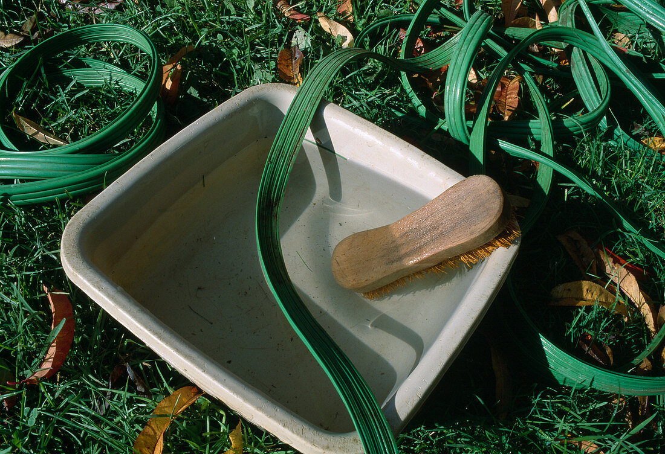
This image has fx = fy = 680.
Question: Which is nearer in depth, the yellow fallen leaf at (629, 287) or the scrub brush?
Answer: the scrub brush

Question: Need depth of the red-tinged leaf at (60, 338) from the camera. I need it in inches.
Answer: 27.5 inches

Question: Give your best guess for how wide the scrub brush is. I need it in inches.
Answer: 2.4 inches

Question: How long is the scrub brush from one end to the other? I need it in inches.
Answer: 6.9 inches

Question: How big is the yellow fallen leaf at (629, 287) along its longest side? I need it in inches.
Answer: 4.3 inches

